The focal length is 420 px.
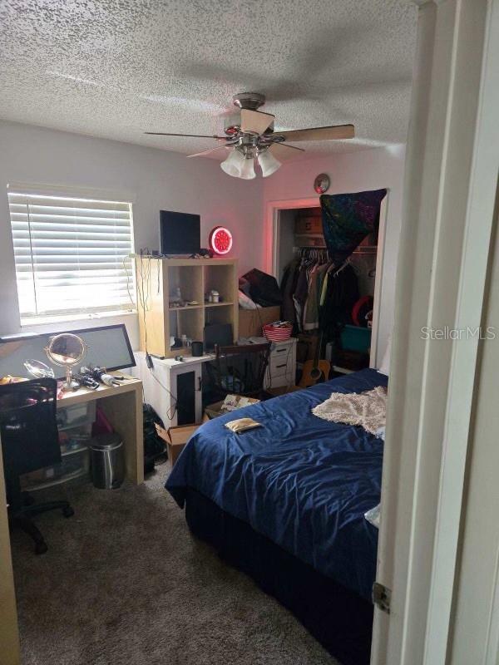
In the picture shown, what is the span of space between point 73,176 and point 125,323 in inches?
47.0

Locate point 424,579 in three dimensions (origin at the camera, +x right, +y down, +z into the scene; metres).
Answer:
(0.33, 0.46, 0.78)

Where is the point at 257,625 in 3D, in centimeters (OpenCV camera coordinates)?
(3, 128, 182)

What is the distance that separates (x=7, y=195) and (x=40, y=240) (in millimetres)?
349

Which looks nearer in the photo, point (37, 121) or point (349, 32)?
point (349, 32)

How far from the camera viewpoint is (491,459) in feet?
2.49

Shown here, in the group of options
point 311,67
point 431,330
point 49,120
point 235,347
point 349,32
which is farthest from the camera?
point 235,347

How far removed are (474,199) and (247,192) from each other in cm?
382

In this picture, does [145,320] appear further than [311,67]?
Yes

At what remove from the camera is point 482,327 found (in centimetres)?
74

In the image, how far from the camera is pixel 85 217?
10.5ft

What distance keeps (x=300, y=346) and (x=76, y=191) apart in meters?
2.65

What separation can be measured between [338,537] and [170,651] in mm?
844

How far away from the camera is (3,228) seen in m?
2.77

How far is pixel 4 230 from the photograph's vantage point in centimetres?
278

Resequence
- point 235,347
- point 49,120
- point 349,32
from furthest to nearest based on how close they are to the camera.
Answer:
point 235,347, point 49,120, point 349,32

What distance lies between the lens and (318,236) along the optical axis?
4.81 metres

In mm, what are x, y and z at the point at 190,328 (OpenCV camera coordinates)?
(-532, -34, 3777)

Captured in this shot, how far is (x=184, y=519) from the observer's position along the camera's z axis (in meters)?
2.54

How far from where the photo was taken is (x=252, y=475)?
197 centimetres

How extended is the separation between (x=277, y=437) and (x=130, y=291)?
1.98m

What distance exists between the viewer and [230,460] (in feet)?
6.88

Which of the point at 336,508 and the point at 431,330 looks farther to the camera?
the point at 336,508
